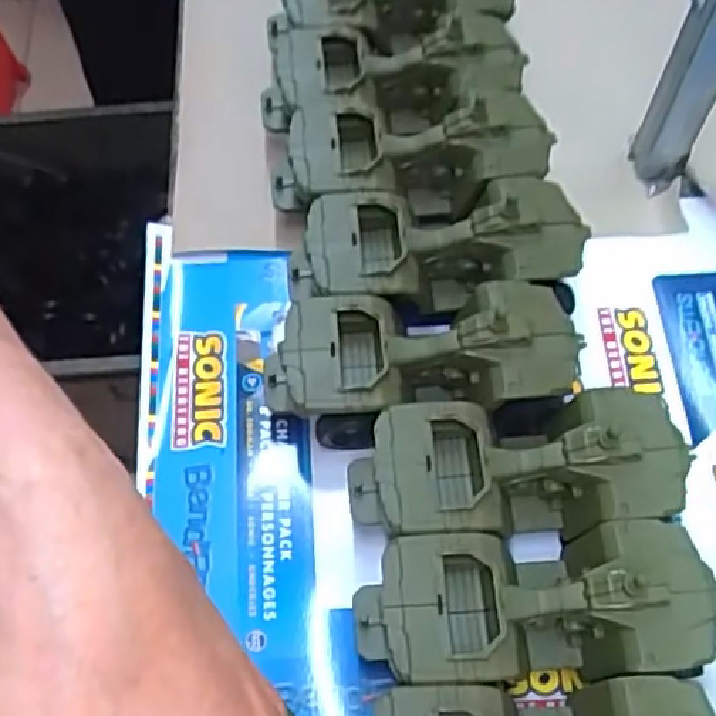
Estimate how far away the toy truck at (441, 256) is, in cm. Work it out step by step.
Opposite edges: (293, 260), (588, 236)
Real size: about 19.7 cm
Size in the image = sqrt((588 - 293)^2 + (260 - 236)^2) = 296 px
Focal length: about 840 px
Distance from the camera = focal length * real size / size in the image = 840 * 19.7 / 296 = 55.9 cm
